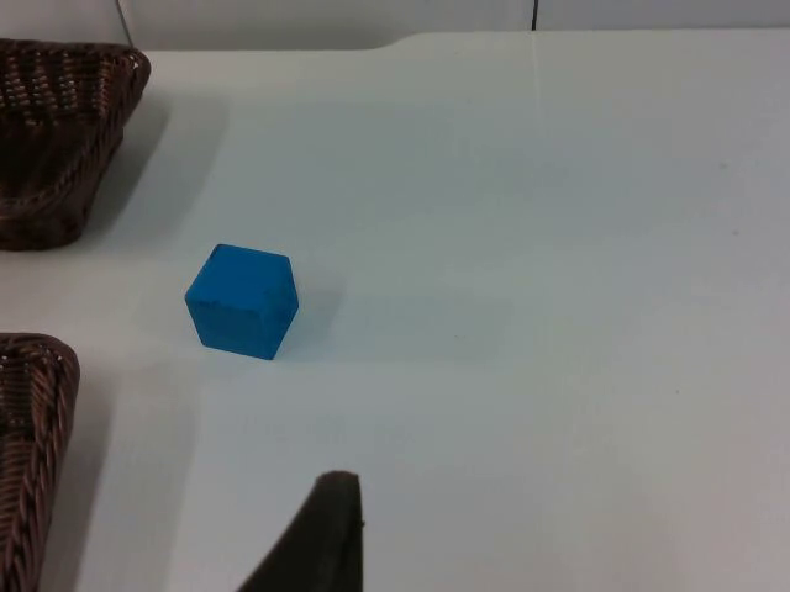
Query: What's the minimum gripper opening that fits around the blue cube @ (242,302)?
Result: 7.2 centimetres
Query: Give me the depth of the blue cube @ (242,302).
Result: 44.8 centimetres
